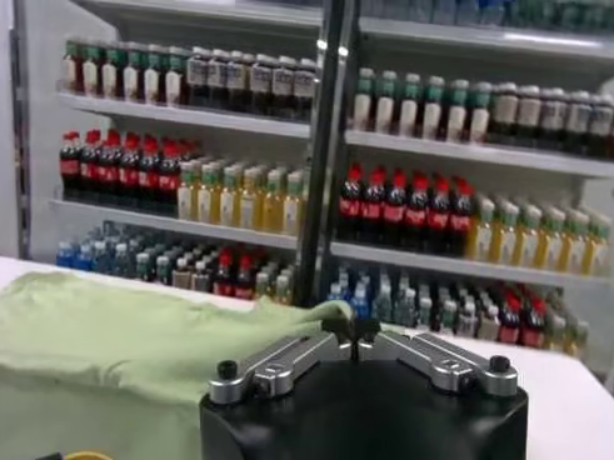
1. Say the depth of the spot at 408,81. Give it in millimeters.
About 1271 mm
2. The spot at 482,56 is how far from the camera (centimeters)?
About 134.6 cm
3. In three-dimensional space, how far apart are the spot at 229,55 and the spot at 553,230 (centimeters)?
About 116.5 cm
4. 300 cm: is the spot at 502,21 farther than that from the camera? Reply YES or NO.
NO
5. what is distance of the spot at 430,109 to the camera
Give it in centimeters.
About 125.4 cm
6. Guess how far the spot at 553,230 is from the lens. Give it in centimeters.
About 121.4 cm
